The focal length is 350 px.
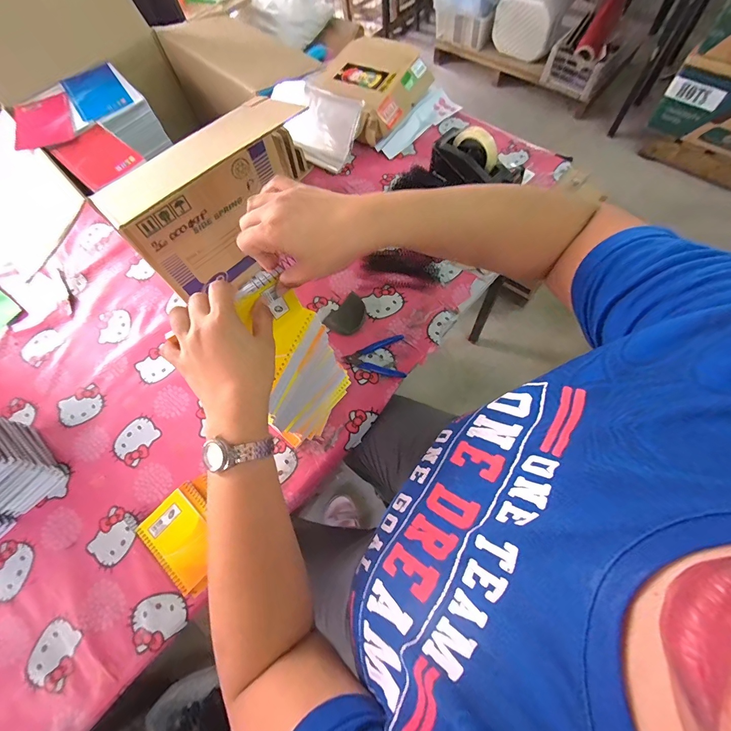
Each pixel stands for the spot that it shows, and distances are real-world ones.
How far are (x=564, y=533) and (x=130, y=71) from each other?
0.947m

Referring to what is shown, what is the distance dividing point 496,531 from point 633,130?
88.50 inches

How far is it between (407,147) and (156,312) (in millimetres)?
716

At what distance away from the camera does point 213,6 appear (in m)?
1.404

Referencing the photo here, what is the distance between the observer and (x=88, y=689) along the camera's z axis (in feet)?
1.641

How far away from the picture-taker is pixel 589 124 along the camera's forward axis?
175.7cm

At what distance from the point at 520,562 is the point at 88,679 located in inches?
25.60

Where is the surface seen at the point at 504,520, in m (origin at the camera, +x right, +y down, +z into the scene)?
(0.096, 0.108, 0.246)

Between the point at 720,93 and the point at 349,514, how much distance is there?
2.153 meters

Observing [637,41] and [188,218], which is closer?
[188,218]

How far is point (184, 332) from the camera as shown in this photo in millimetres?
323

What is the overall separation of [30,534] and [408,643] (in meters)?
0.695

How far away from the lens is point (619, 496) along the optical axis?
0.647 feet

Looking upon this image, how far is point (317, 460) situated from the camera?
0.601m

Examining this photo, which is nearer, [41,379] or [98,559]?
[98,559]

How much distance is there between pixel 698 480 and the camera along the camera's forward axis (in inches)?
6.81

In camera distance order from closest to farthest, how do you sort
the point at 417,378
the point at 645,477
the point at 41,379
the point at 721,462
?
1. the point at 721,462
2. the point at 645,477
3. the point at 41,379
4. the point at 417,378

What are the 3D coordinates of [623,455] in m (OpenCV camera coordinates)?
(0.153, 0.054, 0.211)

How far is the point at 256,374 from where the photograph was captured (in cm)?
31.8

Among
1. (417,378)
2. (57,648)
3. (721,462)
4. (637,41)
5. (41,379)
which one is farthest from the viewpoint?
(637,41)

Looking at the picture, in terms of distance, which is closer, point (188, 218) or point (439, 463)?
point (439, 463)

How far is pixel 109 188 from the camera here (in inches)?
18.77

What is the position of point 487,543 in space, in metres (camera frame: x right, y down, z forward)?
(0.082, 0.120, 0.239)
